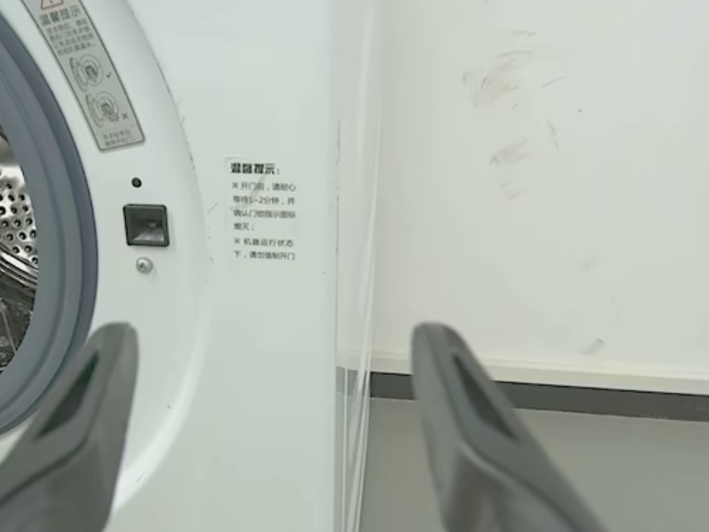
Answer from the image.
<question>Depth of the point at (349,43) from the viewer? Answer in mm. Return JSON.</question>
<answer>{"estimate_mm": 343}</answer>
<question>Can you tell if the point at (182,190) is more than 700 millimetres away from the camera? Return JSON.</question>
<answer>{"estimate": false}</answer>
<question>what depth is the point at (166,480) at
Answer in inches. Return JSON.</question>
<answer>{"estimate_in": 15.5}</answer>
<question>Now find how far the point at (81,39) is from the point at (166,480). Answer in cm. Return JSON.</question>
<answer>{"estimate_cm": 24.4}</answer>
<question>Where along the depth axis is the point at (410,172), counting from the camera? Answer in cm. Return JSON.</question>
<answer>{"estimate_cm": 94.1}</answer>
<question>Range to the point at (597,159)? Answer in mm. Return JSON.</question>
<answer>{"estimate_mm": 913}</answer>
